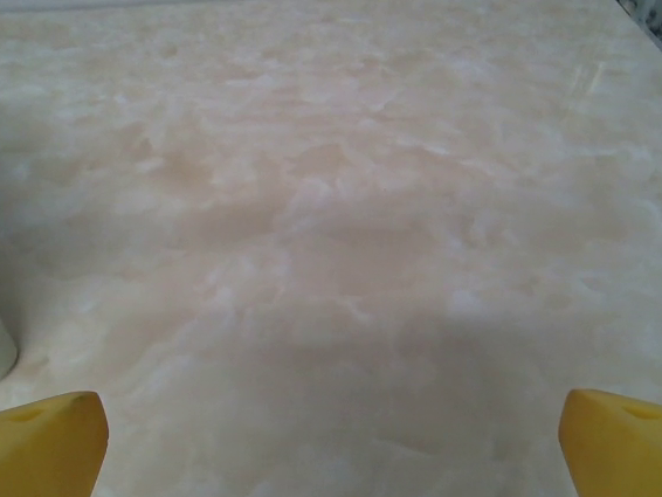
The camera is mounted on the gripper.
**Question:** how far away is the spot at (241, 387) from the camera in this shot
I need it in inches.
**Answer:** 7.6 in

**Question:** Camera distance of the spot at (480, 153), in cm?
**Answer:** 27.4 cm

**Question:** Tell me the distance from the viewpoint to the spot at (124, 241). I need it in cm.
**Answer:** 24.4 cm

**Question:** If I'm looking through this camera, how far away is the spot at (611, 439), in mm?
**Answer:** 79 mm

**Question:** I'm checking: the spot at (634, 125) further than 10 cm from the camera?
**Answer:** Yes

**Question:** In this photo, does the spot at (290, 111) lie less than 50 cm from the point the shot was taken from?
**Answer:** Yes

